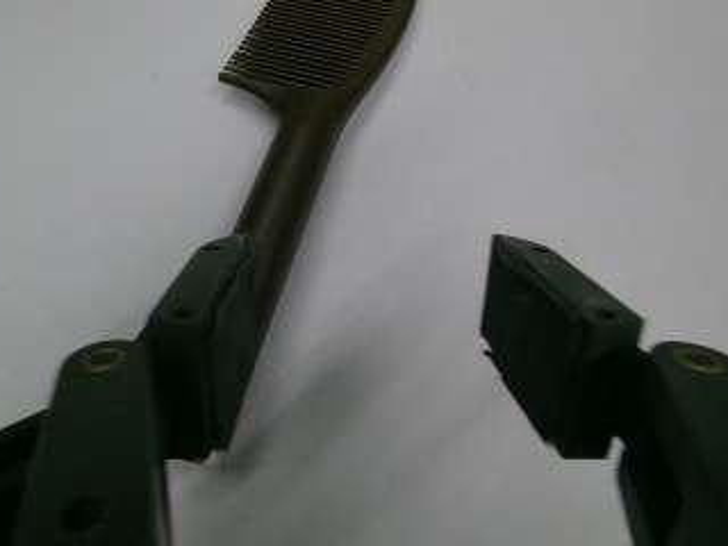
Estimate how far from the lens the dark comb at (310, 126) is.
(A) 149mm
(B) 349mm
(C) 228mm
(A) 149mm
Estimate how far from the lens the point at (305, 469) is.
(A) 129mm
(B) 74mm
(A) 129mm
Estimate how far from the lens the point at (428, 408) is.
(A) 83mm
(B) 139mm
(B) 139mm
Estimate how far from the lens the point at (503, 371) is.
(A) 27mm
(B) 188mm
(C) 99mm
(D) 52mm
(C) 99mm
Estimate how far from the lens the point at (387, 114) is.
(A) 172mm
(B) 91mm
(A) 172mm
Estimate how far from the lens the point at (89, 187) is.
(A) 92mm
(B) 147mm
(B) 147mm
